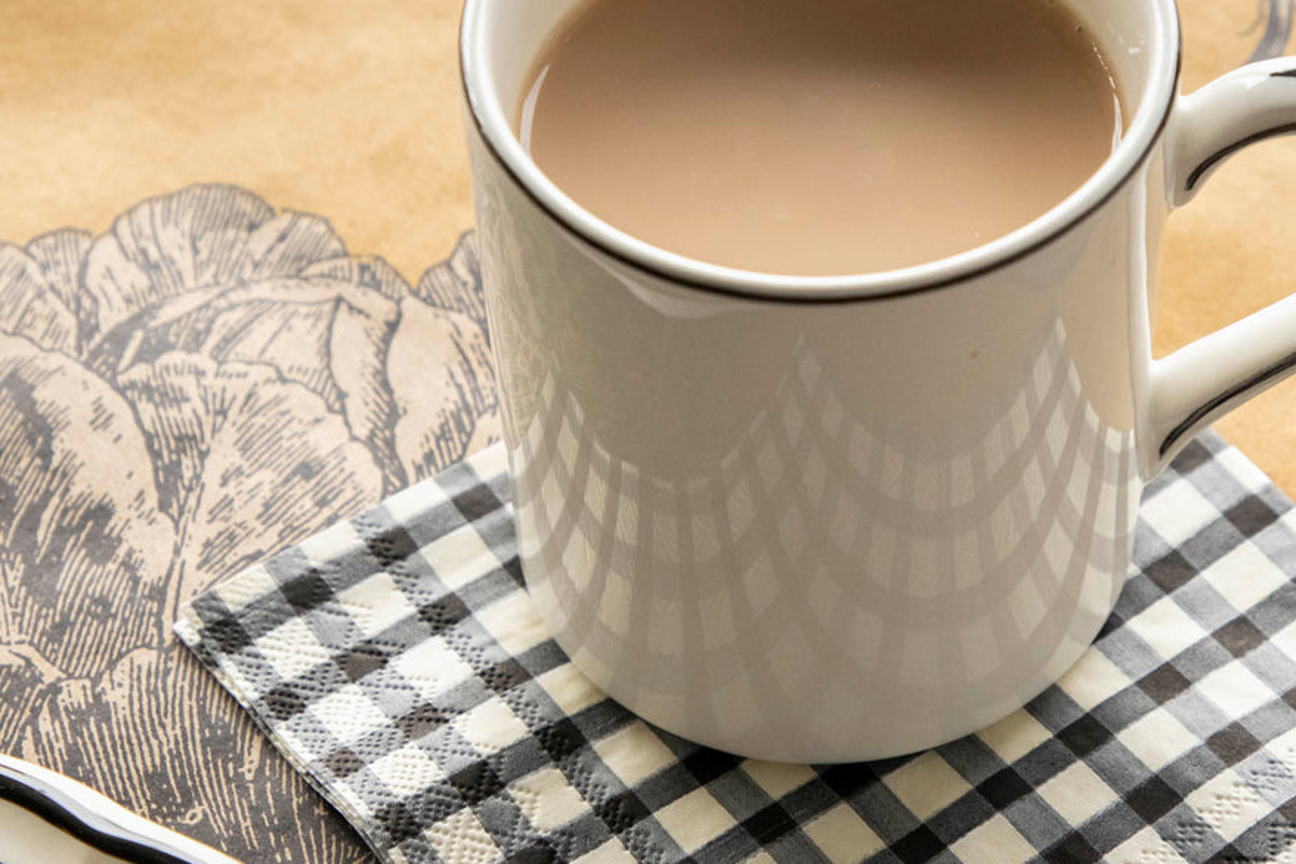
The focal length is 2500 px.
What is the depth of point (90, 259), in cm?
37.4
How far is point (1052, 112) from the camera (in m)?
0.29
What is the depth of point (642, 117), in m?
0.29
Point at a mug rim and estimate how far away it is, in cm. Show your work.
Position in the image: (854, 282)
Endpoints: (464, 77), (1175, 73)
Apparent size = √((1175 − 464)² + (77 − 73)²) = 711 px
Real size ≈ 7.4 cm
Distance from the camera = focal length × real size / apparent size = 2500 × 7.4 / 711 = 26.0 cm
